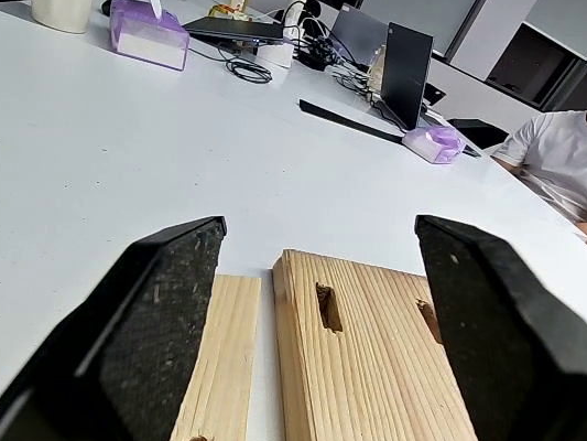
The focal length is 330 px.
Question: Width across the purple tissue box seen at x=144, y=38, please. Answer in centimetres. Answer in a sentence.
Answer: The span of the purple tissue box seen at x=144, y=38 from edge to edge is 6.9 centimetres.

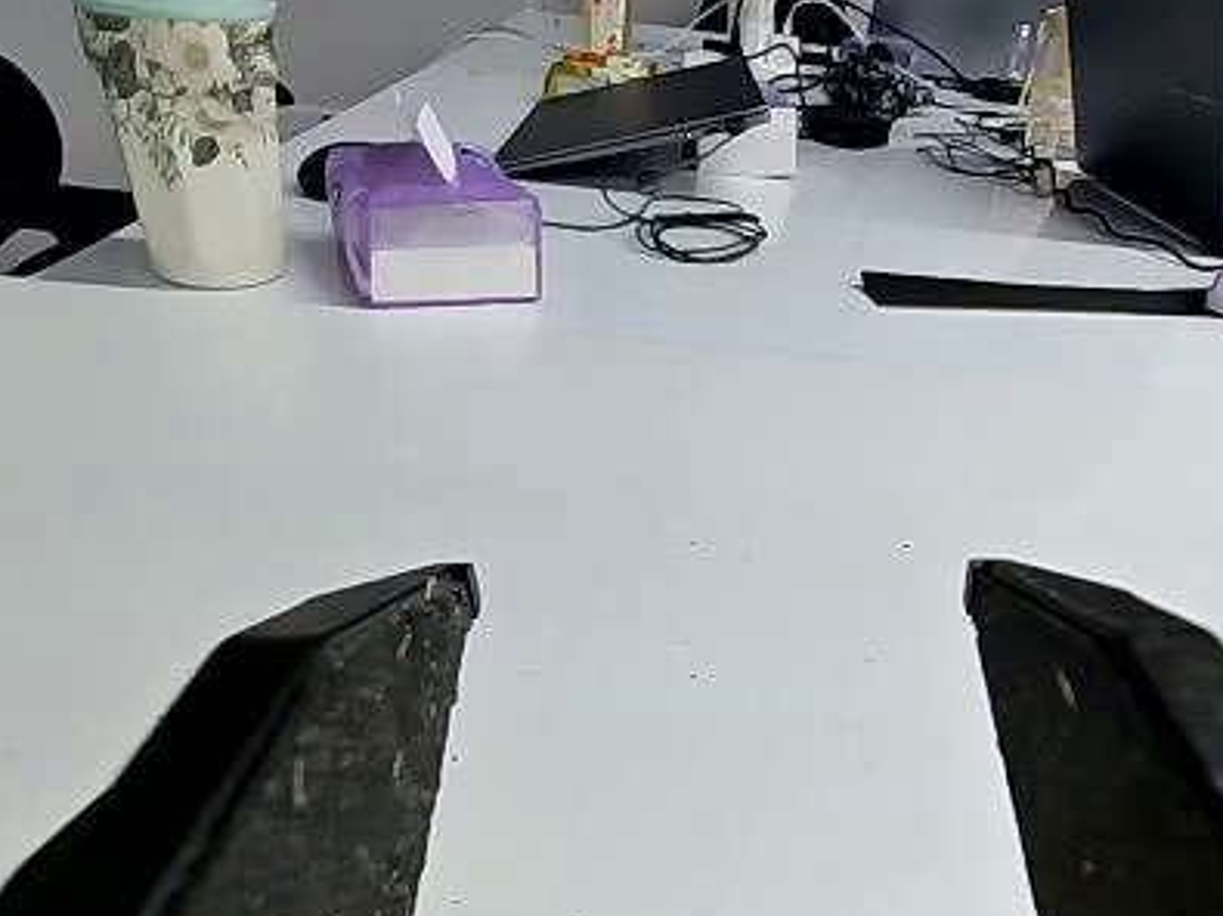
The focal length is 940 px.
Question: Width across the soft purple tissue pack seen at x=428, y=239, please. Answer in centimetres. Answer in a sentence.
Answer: The span of the soft purple tissue pack seen at x=428, y=239 from edge to edge is 10.8 centimetres.

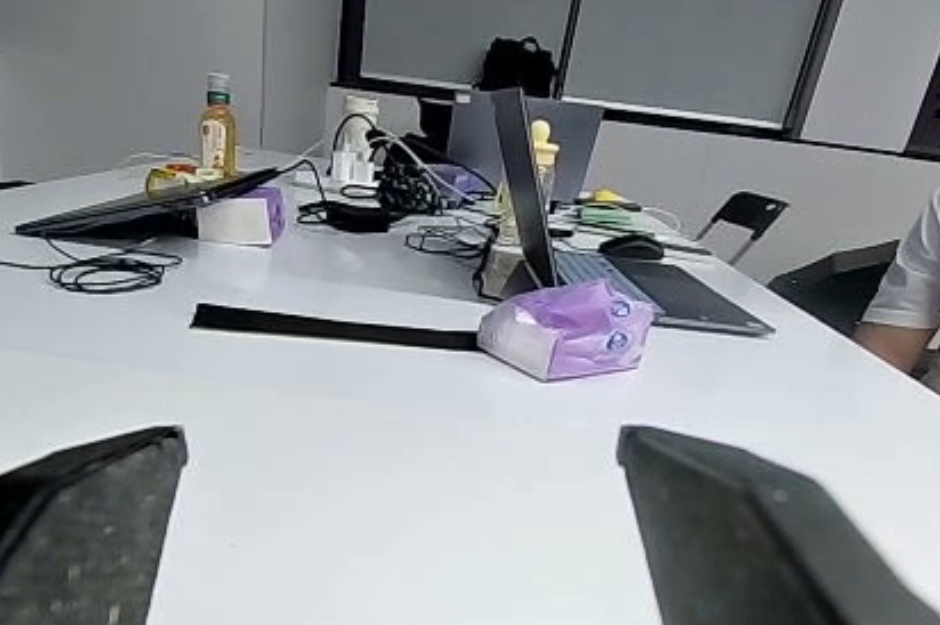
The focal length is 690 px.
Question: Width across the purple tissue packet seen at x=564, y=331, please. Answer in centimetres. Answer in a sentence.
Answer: The span of the purple tissue packet seen at x=564, y=331 from edge to edge is 7.9 centimetres.

